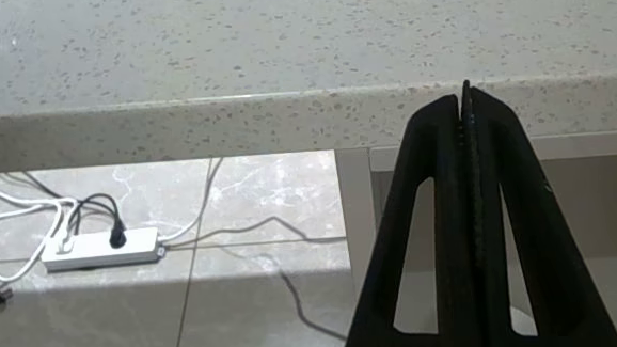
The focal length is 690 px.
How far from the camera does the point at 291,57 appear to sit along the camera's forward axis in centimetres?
33.4

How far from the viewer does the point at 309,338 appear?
1.04 m

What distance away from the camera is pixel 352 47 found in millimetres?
333

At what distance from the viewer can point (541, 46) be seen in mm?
317

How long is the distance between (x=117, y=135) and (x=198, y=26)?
0.07 m

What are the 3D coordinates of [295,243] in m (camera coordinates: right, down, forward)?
(-0.017, 0.114, 1.160)

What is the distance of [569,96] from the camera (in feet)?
1.03

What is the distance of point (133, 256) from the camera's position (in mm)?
1195

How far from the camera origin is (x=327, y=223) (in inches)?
46.53

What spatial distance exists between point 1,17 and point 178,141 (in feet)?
0.46

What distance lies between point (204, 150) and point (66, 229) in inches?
39.45

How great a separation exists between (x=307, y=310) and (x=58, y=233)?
0.48m

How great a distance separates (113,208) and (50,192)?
153 mm

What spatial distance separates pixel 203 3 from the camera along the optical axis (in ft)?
1.24

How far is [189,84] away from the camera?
330mm

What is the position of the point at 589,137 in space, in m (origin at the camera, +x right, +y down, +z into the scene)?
(0.144, -0.019, 0.336)

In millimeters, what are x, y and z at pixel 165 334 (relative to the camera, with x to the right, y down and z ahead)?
(-210, 242, 1093)

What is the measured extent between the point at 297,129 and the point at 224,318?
80.8 centimetres
